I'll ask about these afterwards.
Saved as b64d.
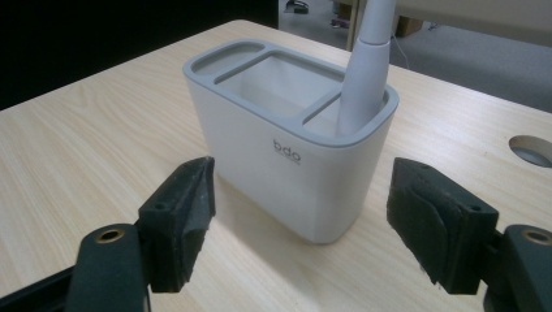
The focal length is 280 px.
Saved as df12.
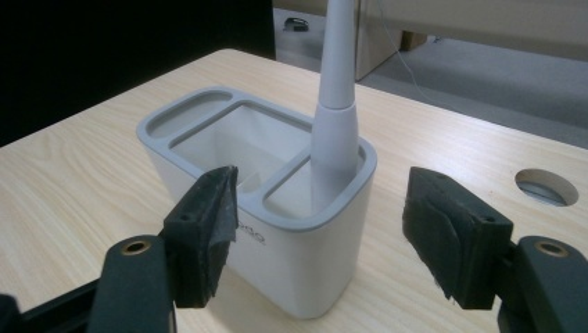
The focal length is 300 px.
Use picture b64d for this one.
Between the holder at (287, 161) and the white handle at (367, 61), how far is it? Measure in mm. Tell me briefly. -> approx 72 mm
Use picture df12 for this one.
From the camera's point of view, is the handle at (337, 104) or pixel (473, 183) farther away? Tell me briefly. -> Pixel (473, 183) is the more distant one.
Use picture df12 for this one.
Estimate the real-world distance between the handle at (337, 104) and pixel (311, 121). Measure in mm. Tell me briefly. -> Looks like 62 mm.
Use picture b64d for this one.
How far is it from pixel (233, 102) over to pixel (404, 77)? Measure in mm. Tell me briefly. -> 324 mm
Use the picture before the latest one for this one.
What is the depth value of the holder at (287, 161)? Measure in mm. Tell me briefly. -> 173 mm, roughly.
